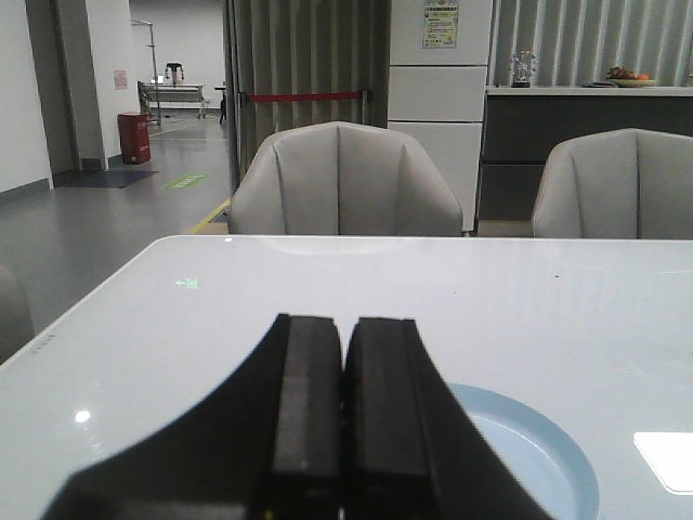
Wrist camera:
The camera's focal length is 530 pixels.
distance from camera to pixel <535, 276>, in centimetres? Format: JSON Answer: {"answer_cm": 74.5}
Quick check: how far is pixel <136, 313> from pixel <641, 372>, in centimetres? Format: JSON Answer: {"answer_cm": 54.2}
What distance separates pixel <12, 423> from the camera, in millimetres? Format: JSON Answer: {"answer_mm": 431}
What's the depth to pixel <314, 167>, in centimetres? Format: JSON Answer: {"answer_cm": 119.0}
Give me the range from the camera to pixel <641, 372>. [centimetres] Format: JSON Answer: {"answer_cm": 50.7}
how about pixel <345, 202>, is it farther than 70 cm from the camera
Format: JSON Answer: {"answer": true}
